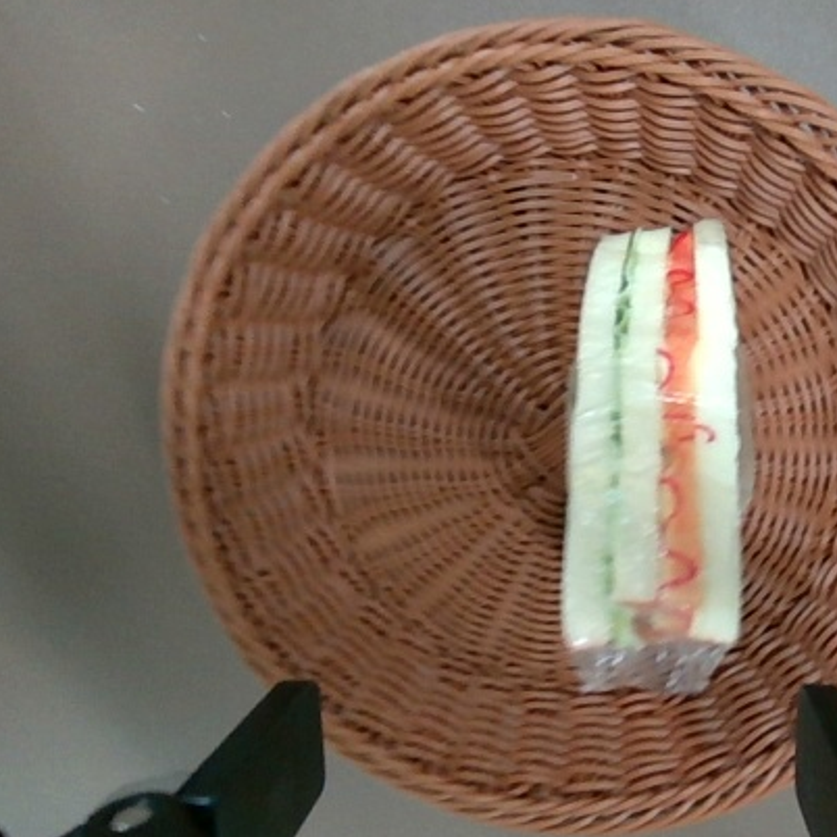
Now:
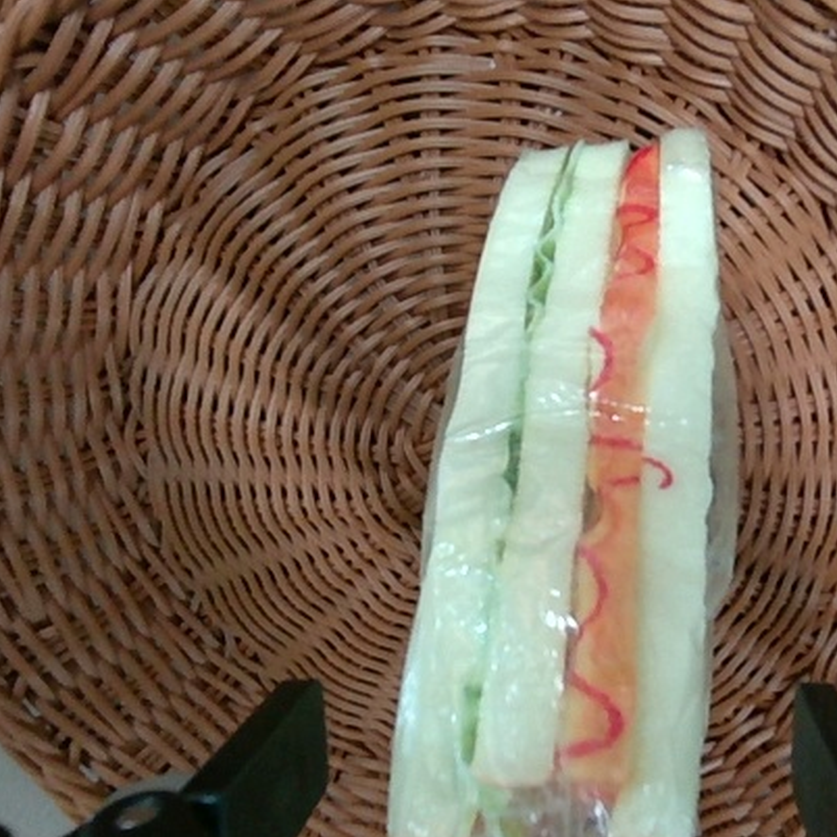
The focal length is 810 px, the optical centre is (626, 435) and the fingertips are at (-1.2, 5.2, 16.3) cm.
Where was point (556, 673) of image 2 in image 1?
[654, 545]
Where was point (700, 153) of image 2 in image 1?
[719, 235]
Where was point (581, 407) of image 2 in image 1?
[656, 395]
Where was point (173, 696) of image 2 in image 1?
[347, 627]
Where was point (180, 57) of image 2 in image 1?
[372, 181]
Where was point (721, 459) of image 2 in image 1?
[742, 427]
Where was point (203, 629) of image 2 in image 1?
[363, 582]
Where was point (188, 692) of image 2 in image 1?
[356, 625]
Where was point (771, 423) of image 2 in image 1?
[772, 413]
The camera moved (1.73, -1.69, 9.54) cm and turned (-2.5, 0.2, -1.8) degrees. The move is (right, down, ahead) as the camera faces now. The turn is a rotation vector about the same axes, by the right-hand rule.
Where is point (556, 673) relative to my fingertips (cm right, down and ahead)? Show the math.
In image 1: (654, 545)
Lens distortion: small
Without the rotation = (654, 545) rotated by (2.5, -0.2, 1.8) degrees = (648, 510)
Shift in y = 510 - 673 = -163 px
Pixels from centre = 510 - 435 = 75 px
Depth = (focal length * move down - pixels from centre * move ahead) / shift = (810 * (-1.69) - 75 * 9.54) / (-163) = (-1368.9 - 715.5) / (-163) = -2084.4 / (-163) = 12.8 cm
Right of the camera = (x - centre x) * depth / focal length = (556 - 626) * 12.8 / 810 = -1.1 cm
Down from the camera = (y - centre y) * depth / focal length = (673 - 435) * 12.8 / 810 = 3.8 cm
From the fingertips = (right, down, depth) - fingertips = (-1.1, 3.8, 12.8) - (-1.2, 5.2, 16.3) = (0.1, -1.4, -3.5) cm
Would the fingertips close on that exact spot? no
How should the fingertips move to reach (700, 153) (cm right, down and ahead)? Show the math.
In image 1: (719, 235)
Lens distortion: small
Without the rotation = (719, 235) rotated by (2.5, -0.2, 1.8) degrees = (724, 200)
Shift in y = 200 - 153 = 47 px
Pixels from centre = 200 - 435 = -235 px
Depth = (focal length * move down - pixels from centre * move ahead) / shift = (810 * (-1.69) - (-235) * 9.54) / 47 = (-1368.9 - (-2241.9)) / 47 = 873 / 47 = 18.6 cm
Right of the camera = (x - centre x) * depth / focal length = (700 - 626) * 18.6 / 810 = 1.7 cm
Down from the camera = (y - centre y) * depth / focal length = (153 - 435) * 18.6 / 810 = -6.5 cm
From the fingertips = (right, down, depth) - fingertips = (1.7, -6.5, 18.6) - (-1.2, 5.2, 16.3) = (2.9, -11.7, 2.3) cm
Would the fingertips close on that exact spot? no
